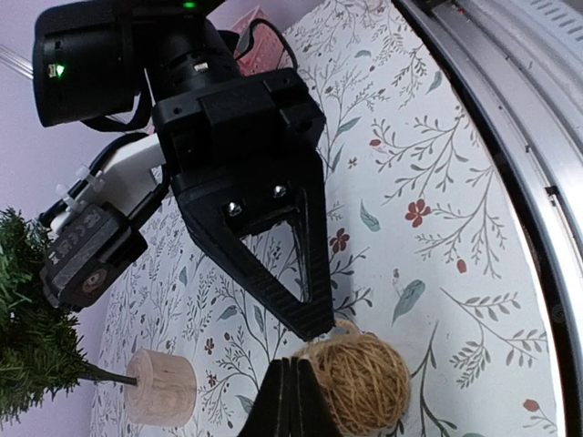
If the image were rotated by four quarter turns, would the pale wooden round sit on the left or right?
left
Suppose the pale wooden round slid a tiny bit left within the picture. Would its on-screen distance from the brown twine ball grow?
yes
